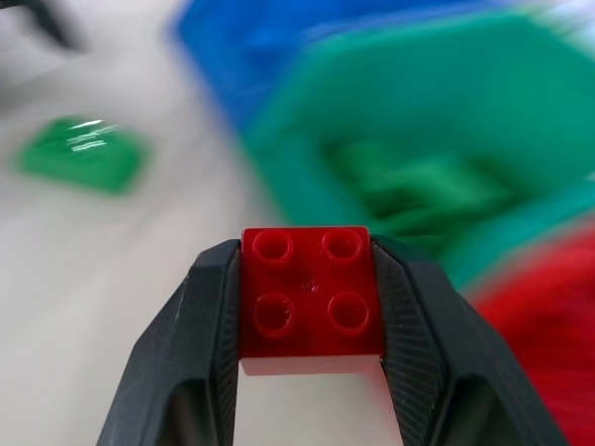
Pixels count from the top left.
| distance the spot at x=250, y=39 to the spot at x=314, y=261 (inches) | 9 |
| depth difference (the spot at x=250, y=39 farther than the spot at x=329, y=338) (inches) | 8 |
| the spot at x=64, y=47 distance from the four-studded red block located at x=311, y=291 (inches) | 10 |
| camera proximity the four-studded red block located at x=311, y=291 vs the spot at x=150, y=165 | four-studded red block located at x=311, y=291 |
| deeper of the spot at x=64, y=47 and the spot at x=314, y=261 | spot at x=64, y=47 |
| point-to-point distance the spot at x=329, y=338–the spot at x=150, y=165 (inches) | 7 |
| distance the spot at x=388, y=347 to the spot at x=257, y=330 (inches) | 1 |
